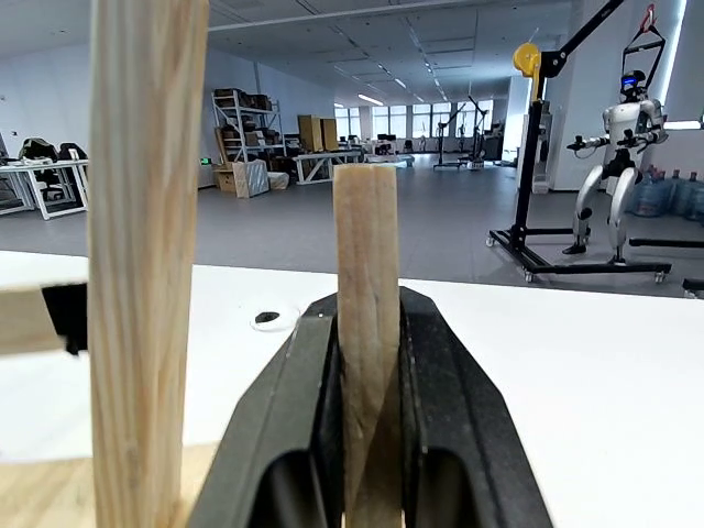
Query: Need depth of the point at (592, 298) from the camera. Tell me briefly.
Result: Looks like 37.3 centimeters.
Query: From the camera, how far is the point at (103, 431)? Tell me briefly.
Result: Maybe 10.3 centimeters.
Query: How long would a straight line from the point at (364, 279) to the point at (131, 369) be? Tell me briefly.
Result: ~8.3 centimeters
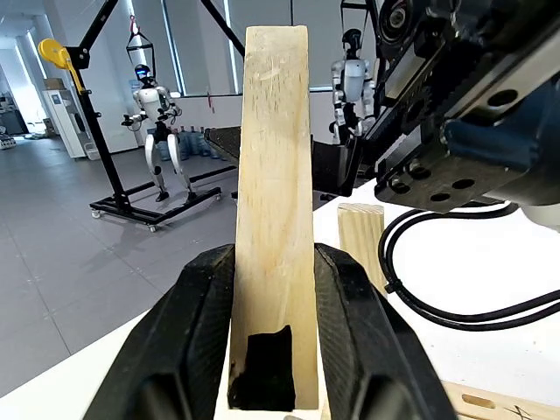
Query: Need depth of the tilted leg at pixel (275, 174) from the camera. Tell me briefly.
Result: Looks like 10.4 centimeters.
Query: From the camera, how far is the point at (52, 377)? Tell me briefly.
Result: Maybe 35.0 centimeters.
Query: How long would a straight line from the point at (248, 66) to the tilted leg at pixel (275, 174) be? Tell me briefly.
Result: ~5.3 centimeters
